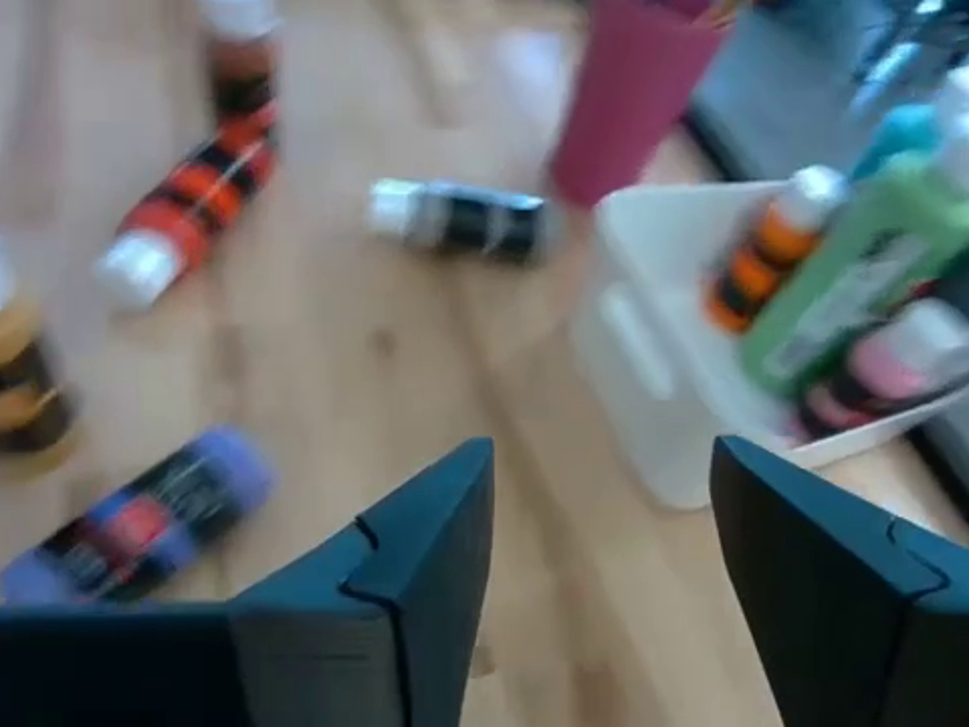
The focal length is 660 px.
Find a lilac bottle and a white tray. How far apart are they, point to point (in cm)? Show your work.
Lilac bottle: at (118, 552), depth ~ 19.9 cm
White tray: at (677, 394), depth ~ 26.3 cm
Offset across the image ~ 18.7 cm
Depth offset = 26.3 - 19.9 = 6.4 cm
Distance = sqrt(offset across the image**2 + depth offset**2) = sqrt(18.7**2 + 6.4**2) = 19.8 cm
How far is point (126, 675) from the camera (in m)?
0.035
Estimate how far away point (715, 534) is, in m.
0.306
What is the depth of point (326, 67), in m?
0.429
